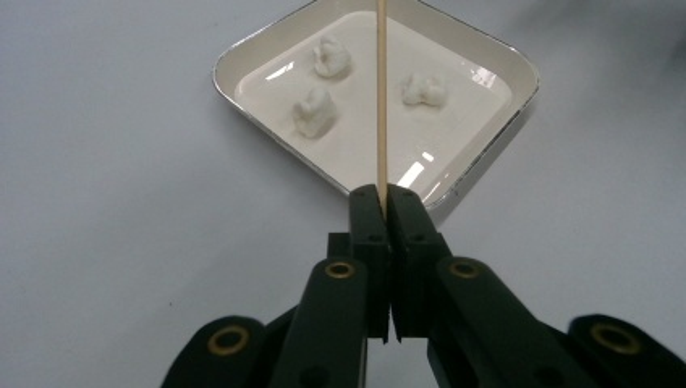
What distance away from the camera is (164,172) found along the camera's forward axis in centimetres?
18.0

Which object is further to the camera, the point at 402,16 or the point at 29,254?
the point at 402,16

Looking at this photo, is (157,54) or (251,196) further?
(157,54)

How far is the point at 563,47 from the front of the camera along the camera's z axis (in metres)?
0.251

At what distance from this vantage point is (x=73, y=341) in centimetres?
13.7

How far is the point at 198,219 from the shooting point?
6.58 inches

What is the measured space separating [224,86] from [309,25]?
0.079 meters

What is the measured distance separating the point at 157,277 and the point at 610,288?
0.664ft

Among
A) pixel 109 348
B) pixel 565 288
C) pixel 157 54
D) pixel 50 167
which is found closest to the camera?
pixel 109 348

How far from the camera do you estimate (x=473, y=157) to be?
0.618ft

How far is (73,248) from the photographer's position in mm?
157

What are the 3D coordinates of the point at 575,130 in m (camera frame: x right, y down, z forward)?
(0.139, -0.038, 0.209)

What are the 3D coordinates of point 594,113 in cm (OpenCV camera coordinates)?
(15.6, -5.0, 21.6)

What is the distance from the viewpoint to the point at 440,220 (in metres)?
0.172

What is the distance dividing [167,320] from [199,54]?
17.0 cm

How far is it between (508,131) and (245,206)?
0.509 feet

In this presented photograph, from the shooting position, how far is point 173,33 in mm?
240
